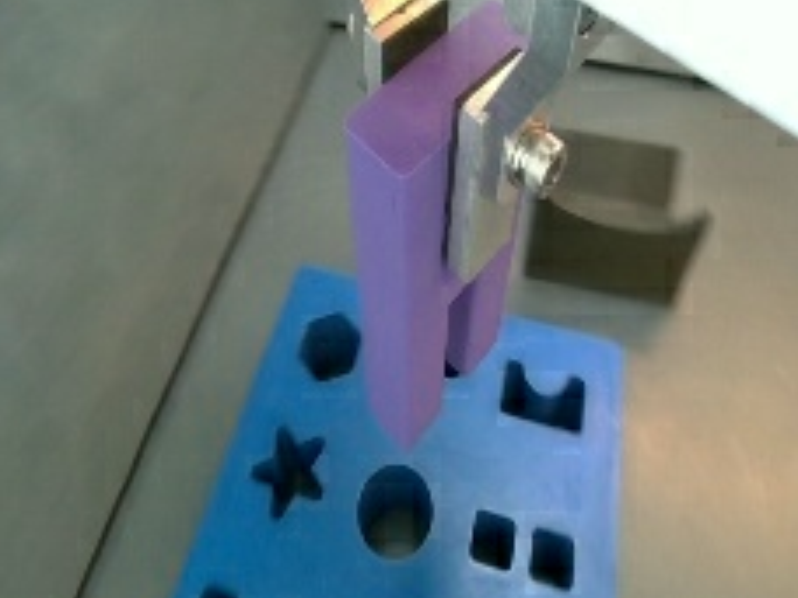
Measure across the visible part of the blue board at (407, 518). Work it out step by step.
Real span ~ 22.9 cm
Edge pixels: (209, 514), (615, 524)
Span in the image = sqrt((615 - 209)**2 + (524 - 514)**2) = 406 px
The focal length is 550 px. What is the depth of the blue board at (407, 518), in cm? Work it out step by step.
Distance from the camera = focal length * real span / span in the image = 550 * 22.9 / 406 = 31.0 cm
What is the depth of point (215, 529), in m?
0.31
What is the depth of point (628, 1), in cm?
7.2
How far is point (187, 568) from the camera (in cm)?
30.0
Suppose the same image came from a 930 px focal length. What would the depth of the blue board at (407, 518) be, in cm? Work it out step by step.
Distance from the camera = focal length * real span / span in the image = 930 * 22.9 / 406 = 52.5 cm
